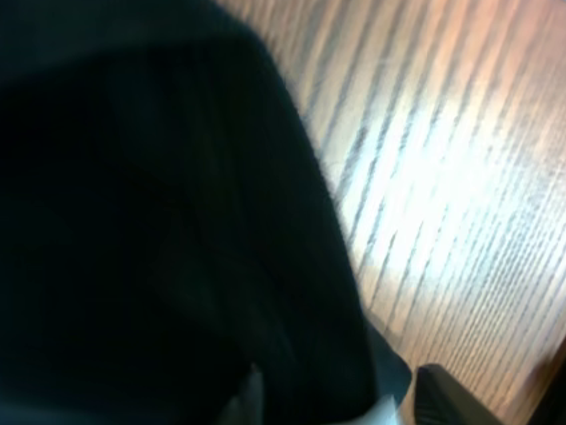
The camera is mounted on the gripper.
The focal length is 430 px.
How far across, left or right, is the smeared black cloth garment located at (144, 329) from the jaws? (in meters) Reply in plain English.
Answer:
The lateral move that lines the hand up with the smeared black cloth garment is 0.07m left.
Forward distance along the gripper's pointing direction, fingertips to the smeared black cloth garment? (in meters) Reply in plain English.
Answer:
The approach depth from the fingertips to the smeared black cloth garment is about 0.06m.
